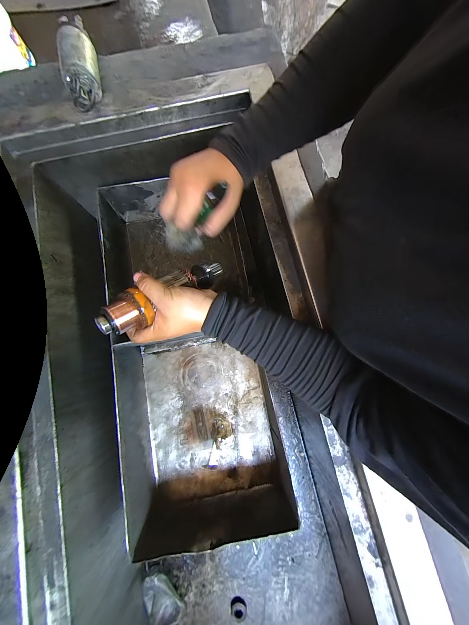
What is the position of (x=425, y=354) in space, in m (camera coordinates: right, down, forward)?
(0.111, 0.024, 0.122)

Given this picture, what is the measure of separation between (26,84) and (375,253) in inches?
24.64

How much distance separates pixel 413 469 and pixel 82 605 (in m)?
0.465

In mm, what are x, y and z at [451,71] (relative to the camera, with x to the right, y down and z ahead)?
(122, -135, 117)

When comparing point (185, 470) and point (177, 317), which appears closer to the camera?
point (177, 317)

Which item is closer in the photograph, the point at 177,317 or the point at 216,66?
the point at 177,317

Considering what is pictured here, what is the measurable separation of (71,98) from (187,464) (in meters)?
0.725

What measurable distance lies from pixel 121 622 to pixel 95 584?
95 mm

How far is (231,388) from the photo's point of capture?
1.557 ft

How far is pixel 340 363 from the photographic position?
0.219 m

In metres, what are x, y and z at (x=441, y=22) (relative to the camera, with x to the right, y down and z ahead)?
(0.131, -0.183, 0.132)

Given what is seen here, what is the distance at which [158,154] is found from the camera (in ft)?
1.355

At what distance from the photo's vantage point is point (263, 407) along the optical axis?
47.1 centimetres

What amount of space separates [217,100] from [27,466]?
0.646 m

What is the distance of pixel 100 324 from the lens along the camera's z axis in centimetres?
22.4

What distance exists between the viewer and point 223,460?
1.486 feet

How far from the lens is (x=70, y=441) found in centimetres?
32.3

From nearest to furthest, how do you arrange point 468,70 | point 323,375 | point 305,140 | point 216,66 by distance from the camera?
point 468,70, point 323,375, point 305,140, point 216,66

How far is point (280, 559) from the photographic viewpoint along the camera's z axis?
16.88 inches

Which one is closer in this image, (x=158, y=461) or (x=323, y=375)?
(x=323, y=375)

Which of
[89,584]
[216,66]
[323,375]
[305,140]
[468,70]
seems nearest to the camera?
[468,70]

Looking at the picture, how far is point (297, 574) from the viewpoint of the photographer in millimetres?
423

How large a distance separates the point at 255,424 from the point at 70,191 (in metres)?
0.646
